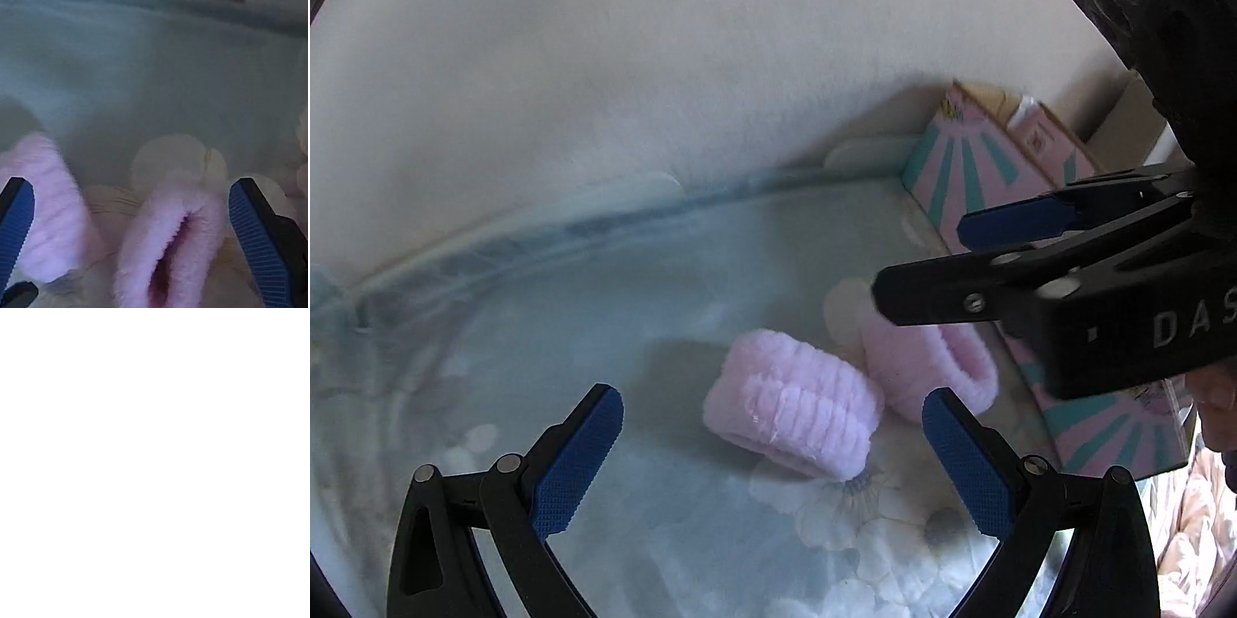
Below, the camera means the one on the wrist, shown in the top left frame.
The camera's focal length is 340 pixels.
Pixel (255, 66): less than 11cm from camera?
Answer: no
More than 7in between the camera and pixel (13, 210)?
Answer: no
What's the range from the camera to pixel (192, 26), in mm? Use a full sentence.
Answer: Pixel (192, 26) lies at roughly 251mm from the camera.
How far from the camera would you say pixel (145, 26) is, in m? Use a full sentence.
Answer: Pixel (145, 26) sits 0.250m from the camera.
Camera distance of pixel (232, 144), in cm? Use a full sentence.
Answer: Pixel (232, 144) is at a depth of 23.9cm.
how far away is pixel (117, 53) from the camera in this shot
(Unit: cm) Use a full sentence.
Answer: In this image, the depth of pixel (117, 53) is roughly 24.7cm.
